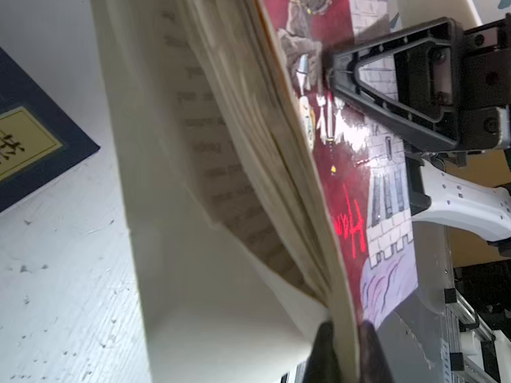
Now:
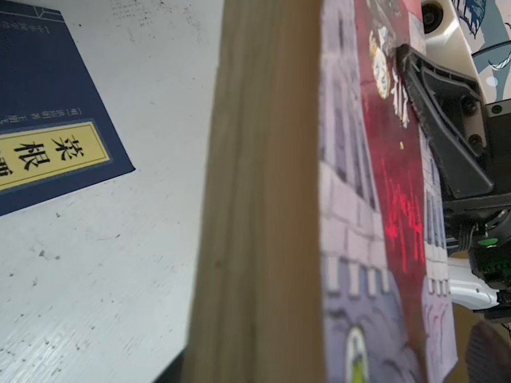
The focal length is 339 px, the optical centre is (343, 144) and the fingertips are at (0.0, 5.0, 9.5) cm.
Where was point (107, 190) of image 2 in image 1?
[81, 177]
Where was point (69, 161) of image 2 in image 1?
[7, 162]
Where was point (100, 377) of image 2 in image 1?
[139, 363]
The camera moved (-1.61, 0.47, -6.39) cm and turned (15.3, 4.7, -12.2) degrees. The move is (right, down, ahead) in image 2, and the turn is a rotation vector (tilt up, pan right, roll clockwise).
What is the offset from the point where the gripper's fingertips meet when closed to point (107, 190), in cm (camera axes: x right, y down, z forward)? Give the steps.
In image 1: (81, 177)
Lens distortion: small
Without the rotation = (81, 177) rotated by (-15.3, -4.7, 12.2) degrees = (9, 210)
Parallax in x = 9 - 107 = -98 px
Pixels from centre = 9 - 343 = -334 px
Depth = (focal length × move right - pixels from centre × move ahead) / parallax = (339 × (-1.61) - (-334) × (-6.39)) / (-98) = (-545.79 - 2134.26) / (-98) = -2680.05 / (-98) = 27.3 cm
Right of the camera ≈ -19.0 cm
Down from the camera ≈ 3.5 cm
Offset = (right, down, depth) - fingertips = (-19.0, 3.5, 27.3) - (0.0, 5.0, 9.5) = (-19.0, -1.5, 17.8) cm
Between the fingers? no
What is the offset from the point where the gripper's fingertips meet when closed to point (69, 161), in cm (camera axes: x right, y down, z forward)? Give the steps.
In image 1: (7, 162)
Lens distortion: small
Without the rotation = (7, 162) rotated by (-15.3, -4.7, 12.2) degrees = (-68, 176)
Parallax in x = -68 - 69 = -137 px
Pixels from centre = -68 - 343 = -411 px
Depth = (focal length × move right - pixels from centre × move ahead) / parallax = (339 × (-1.61) - (-411) × (-6.39)) / (-137) = (-545.79 - 2626.29) / (-137) = -3172.08 / (-137) = 23.2 cm
Right of the camera = (x - centre x) × depth / focal length = (69 - 343) × 23.2 / 339 = -18.8 cm
Down from the camera = (y - centre y) × depth / focal length = (161 - 144) × 23.2 / 339 = 1.2 cm
Offset = (right, down, depth) - fingertips = (-18.8, 1.2, 23.2) - (0.0, 5.0, 9.5) = (-18.8, -3.8, 13.7) cm
Between the fingers? no
